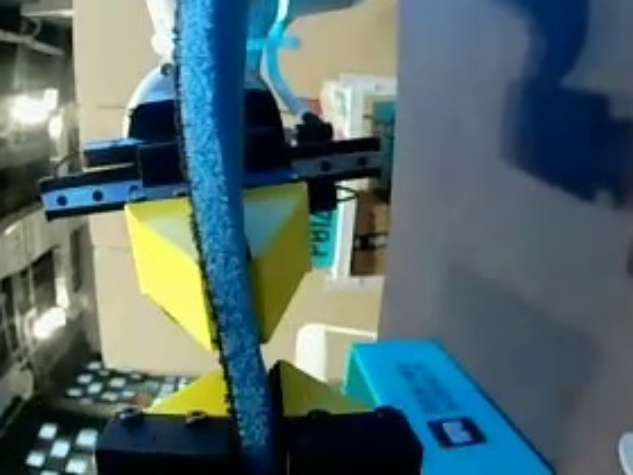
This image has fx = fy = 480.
The camera is separated from the point at (x=439, y=150) by 74.5 cm.
From the camera's viewpoint, the farther of the point at (x=408, y=401) and the point at (x=543, y=367) is the point at (x=408, y=401).
Relative to the camera, the point at (x=455, y=213) sits at a depth of 68.9 cm.
Looking at the point at (x=236, y=448) and the point at (x=607, y=396), the camera sits closer to the point at (x=236, y=448).
